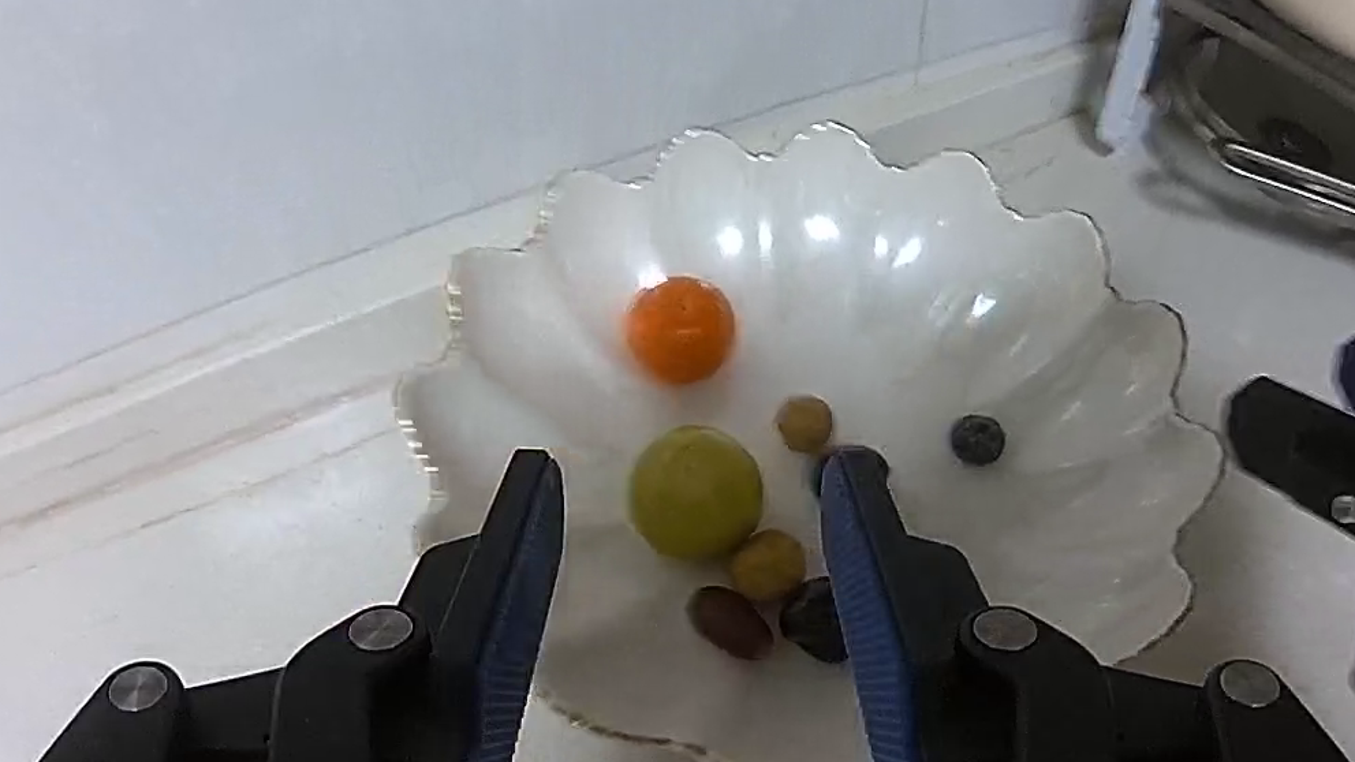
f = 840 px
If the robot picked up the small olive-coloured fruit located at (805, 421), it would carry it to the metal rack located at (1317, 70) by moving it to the right in the frame.
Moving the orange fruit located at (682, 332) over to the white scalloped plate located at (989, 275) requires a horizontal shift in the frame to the right.
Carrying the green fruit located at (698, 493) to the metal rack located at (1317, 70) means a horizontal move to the right in the frame.
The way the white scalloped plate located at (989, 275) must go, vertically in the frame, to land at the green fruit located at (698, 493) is down.
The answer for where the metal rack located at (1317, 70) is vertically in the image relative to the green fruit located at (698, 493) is up.
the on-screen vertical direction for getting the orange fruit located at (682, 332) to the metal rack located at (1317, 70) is up
